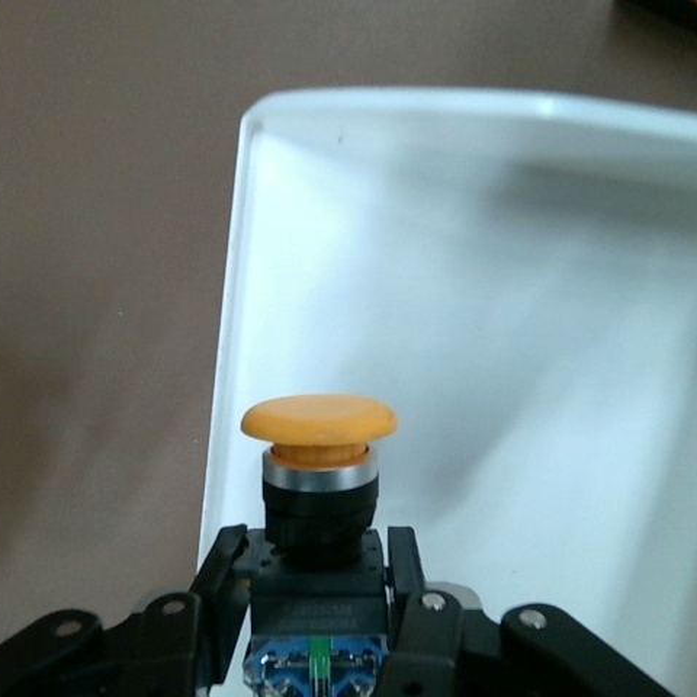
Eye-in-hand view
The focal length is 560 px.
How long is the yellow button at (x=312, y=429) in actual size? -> 1.4 in
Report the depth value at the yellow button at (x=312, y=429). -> 5.2 in
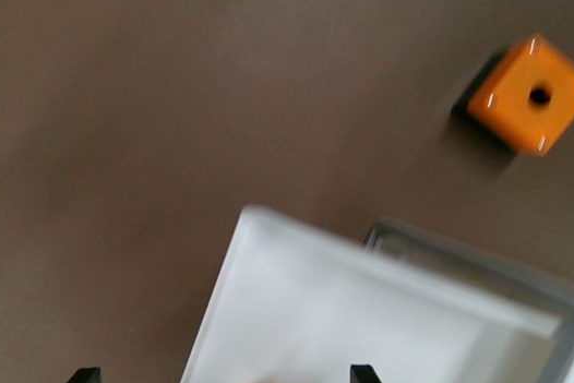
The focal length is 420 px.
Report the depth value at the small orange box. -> 15.5 in
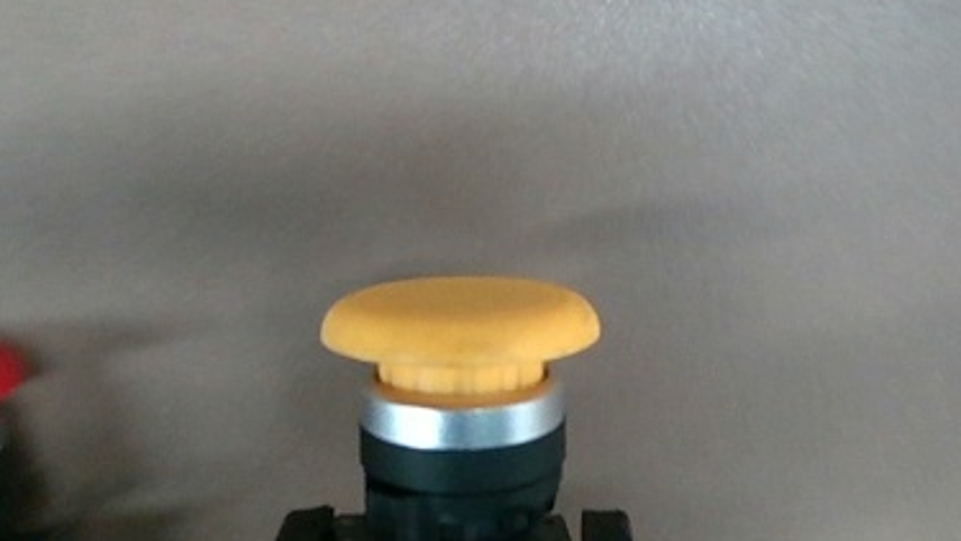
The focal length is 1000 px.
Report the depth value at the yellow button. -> 5.3 in
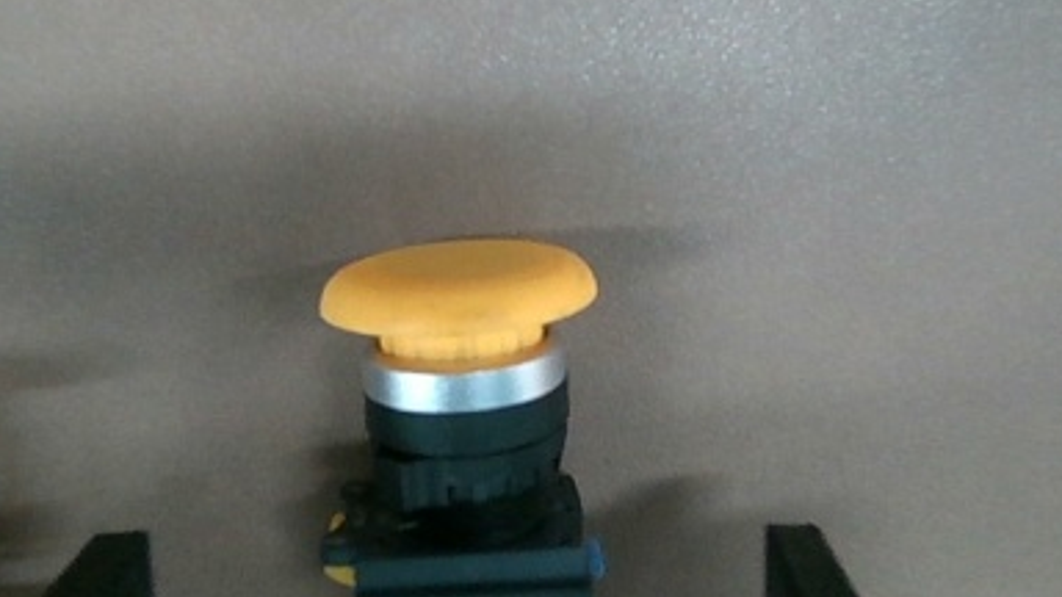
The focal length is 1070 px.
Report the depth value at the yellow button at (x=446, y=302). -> 5.8 in
